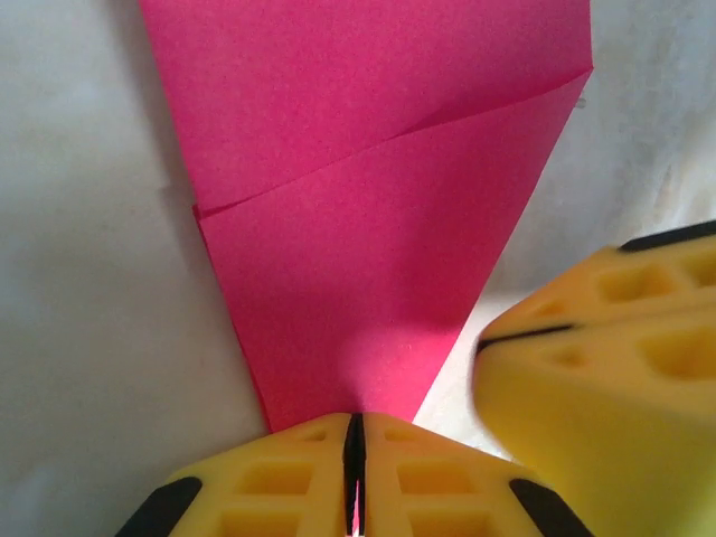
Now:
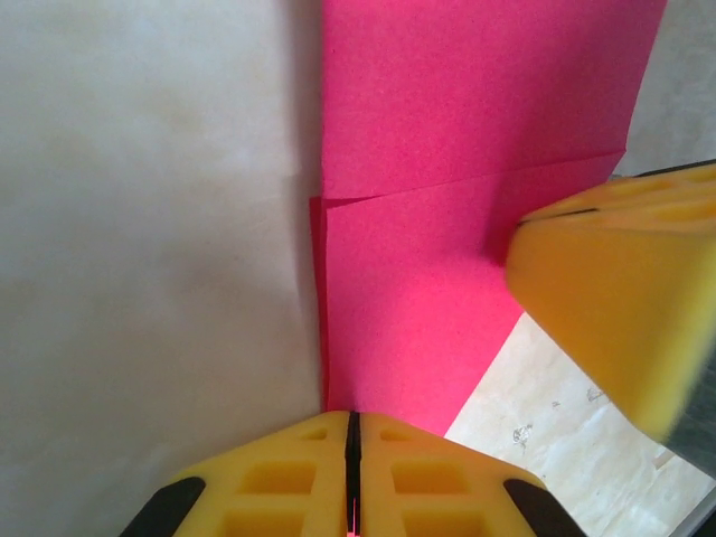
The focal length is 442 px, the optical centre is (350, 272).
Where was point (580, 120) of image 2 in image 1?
[532, 32]
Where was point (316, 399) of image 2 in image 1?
[242, 386]
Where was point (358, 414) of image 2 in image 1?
on the gripper
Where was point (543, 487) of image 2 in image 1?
on the gripper
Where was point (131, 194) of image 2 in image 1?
out of view
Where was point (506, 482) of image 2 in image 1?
on the gripper
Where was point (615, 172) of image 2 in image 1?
[578, 95]
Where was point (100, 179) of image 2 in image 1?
out of view
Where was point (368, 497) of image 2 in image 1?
on the gripper
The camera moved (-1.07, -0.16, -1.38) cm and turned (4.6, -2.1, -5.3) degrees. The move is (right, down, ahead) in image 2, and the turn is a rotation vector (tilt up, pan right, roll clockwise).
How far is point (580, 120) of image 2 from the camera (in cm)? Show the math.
Match in image 1: (532, 32)
Lens distortion: small
Without the rotation = (532, 32) rotated by (-4.6, 2.1, 5.3) degrees = (563, 90)
Disparity in y = 90 − 120 = -30 px
Pixels from centre = 90 − 272 = -182 px
Depth = (focal length × move down − pixels from centre × move ahead) ÷ disparity = (442 × (-0.16) − (-182) × (-1.38)) ÷ (-30) = (-70.72 − 251.16) ÷ (-30) = -321.88 ÷ (-30) = 10.7 cm
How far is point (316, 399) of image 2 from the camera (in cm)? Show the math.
Match in image 1: (242, 386)
Lens distortion: small
Without the rotation = (242, 386) rotated by (-4.6, 2.1, 5.3) degrees = (245, 413)
Disparity in x = 245 − 316 = -71 px
Pixels from centre = 245 − 350 = -105 px
Depth = (focal length × move right − pixels from centre × move ahead) ÷ disparity = (442 × (-1.07) − (-105) × (-1.38)) ÷ (-71) = (-472.94 − 144.9) ÷ (-71) = -617.84 ÷ (-71) = 8.7 cm
